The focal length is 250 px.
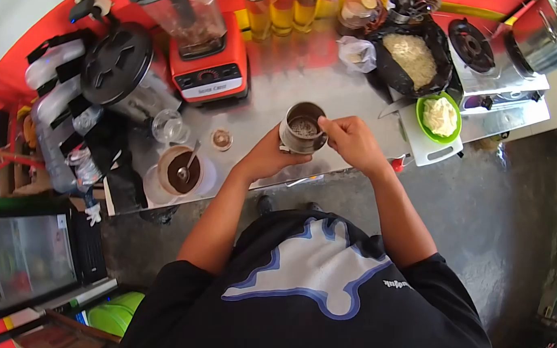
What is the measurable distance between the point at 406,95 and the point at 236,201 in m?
0.559

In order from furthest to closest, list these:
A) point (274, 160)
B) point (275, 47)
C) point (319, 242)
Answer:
point (275, 47)
point (274, 160)
point (319, 242)

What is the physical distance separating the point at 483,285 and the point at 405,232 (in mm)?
1862

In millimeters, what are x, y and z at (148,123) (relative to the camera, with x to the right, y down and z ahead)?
(-363, -135, 611)

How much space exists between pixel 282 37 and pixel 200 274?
71.6cm

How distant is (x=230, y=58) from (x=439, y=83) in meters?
0.580

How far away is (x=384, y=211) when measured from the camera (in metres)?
0.404

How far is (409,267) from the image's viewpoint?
0.372 metres

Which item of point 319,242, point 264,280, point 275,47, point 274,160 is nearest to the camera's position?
point 264,280

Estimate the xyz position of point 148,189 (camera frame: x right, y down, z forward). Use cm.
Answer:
(-40.4, 5.4, 69.6)

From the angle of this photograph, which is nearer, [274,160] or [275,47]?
[274,160]

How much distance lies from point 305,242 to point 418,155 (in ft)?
1.646

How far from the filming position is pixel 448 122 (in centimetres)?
58.7

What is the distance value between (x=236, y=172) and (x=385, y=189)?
10.47 inches

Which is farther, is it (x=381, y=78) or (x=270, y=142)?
(x=381, y=78)

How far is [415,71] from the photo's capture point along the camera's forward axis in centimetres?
62.6

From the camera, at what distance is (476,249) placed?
4.303 ft

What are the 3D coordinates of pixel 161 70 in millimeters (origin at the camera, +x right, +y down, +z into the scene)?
(-308, -264, 552)

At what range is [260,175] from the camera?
454 mm

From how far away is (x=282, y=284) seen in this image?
26.3 centimetres

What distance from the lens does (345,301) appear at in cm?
23.7

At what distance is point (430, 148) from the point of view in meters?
0.662
